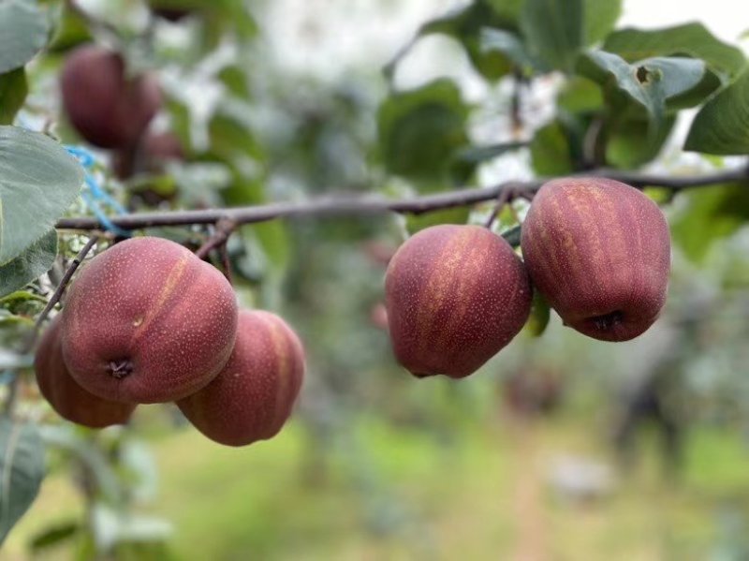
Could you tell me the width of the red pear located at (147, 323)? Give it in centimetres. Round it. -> 7 cm
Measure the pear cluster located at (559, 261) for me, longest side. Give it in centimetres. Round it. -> 13 cm
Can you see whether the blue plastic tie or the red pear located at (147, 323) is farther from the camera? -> The blue plastic tie
